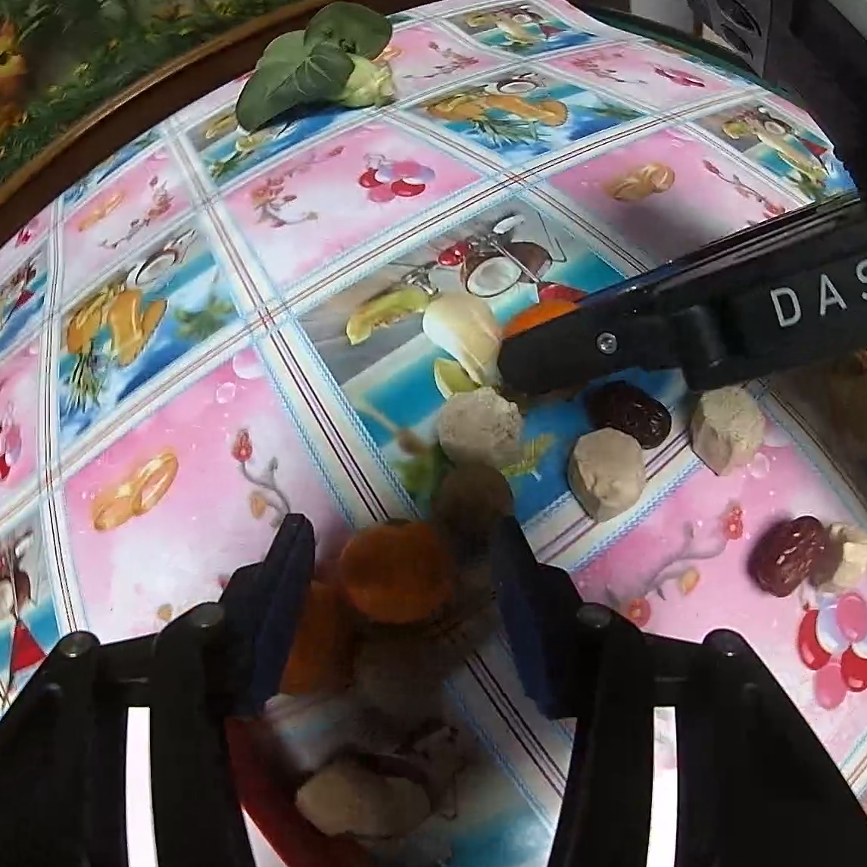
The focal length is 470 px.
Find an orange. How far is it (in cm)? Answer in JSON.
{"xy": [399, 579], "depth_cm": 11.1}
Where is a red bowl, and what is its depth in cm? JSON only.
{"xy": [263, 795], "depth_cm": 10.4}
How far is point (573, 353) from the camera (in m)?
0.110
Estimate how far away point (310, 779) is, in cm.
9.9
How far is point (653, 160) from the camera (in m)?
0.212
